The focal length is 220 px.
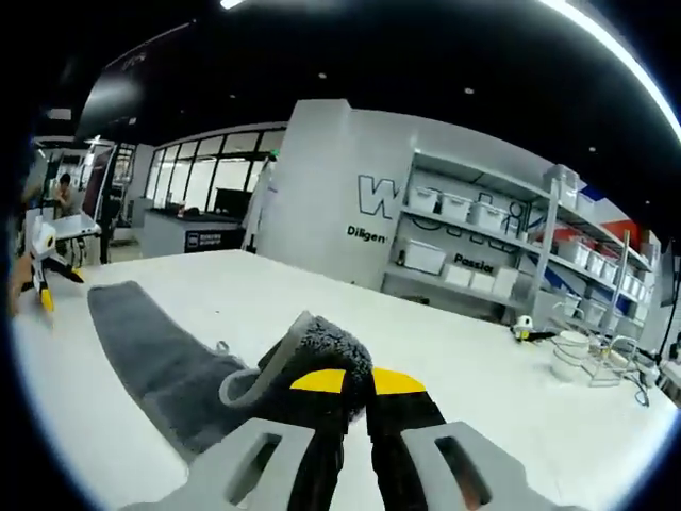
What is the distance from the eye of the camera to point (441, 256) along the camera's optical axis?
6.870 ft

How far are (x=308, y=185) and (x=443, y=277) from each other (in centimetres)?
187.6

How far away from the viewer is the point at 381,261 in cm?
261.3

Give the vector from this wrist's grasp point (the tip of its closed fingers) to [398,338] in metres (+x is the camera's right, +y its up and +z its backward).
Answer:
(0.107, -0.133, -0.430)

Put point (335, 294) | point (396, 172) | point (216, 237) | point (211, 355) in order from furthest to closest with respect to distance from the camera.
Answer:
point (396, 172), point (216, 237), point (335, 294), point (211, 355)

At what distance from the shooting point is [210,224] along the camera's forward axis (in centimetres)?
204.7

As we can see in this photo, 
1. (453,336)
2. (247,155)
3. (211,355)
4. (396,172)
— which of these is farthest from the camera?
(247,155)

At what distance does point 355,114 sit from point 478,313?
2894mm

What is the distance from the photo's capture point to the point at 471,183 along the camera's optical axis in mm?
2239

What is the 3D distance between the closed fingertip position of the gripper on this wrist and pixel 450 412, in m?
0.296

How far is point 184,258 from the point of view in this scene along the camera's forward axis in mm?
722

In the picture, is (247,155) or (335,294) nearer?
(335,294)

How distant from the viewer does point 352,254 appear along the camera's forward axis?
267.6 centimetres

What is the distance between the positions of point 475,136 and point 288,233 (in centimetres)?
265.7

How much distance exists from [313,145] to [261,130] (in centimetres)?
172.0

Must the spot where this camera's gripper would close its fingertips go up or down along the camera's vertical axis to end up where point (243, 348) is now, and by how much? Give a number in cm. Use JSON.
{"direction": "down", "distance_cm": 9.5}

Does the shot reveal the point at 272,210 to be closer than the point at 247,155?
Yes

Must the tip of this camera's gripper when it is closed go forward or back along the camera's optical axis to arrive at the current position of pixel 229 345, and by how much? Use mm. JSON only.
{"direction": "forward", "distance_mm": 219}

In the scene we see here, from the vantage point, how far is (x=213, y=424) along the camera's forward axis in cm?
17.2

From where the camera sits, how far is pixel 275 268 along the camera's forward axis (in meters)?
0.931

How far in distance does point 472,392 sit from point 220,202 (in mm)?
4112

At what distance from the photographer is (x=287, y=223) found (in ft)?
8.851

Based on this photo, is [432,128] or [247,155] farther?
[247,155]

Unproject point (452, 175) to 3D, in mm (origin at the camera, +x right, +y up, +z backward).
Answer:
(1100, 996, -2170)

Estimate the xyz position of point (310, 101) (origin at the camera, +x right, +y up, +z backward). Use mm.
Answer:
(-572, 2199, -2402)

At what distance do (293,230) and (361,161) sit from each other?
3.908 feet

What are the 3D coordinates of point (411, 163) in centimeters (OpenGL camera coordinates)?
(51.9, 90.7, -181.3)
